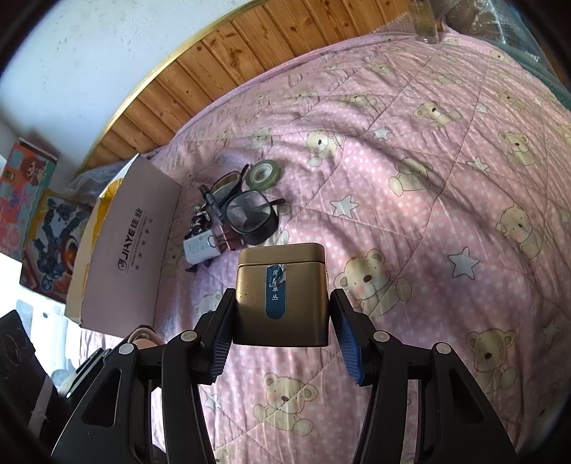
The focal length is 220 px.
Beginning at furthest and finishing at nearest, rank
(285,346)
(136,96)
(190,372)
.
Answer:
1. (136,96)
2. (285,346)
3. (190,372)

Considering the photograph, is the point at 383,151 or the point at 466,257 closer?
the point at 466,257

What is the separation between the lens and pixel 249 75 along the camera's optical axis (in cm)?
48.7

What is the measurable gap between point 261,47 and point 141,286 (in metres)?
0.605

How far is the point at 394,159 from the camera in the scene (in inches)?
7.89

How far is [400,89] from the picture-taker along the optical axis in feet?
0.822

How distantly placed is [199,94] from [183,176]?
0.990ft

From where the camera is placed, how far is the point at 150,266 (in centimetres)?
30.5

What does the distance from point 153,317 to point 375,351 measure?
13.06 inches

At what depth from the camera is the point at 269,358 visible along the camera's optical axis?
0.181 meters

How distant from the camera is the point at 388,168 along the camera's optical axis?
0.628ft

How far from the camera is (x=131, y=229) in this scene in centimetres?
28.3

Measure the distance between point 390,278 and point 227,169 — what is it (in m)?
0.299

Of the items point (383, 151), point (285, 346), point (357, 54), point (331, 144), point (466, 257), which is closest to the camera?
point (285, 346)

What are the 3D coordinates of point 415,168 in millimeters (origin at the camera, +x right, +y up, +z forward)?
(137, 70, 189)

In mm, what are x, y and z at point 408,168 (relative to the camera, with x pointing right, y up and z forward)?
(126, 68, 188)

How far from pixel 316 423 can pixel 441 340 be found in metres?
0.121

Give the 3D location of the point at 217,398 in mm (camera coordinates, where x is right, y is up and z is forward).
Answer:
(-70, -174, 182)

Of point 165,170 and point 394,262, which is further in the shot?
point 165,170

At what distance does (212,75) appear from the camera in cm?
47.1

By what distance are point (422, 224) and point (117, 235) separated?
379mm

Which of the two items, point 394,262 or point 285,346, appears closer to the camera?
point 285,346

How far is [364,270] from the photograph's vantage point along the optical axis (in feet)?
0.578
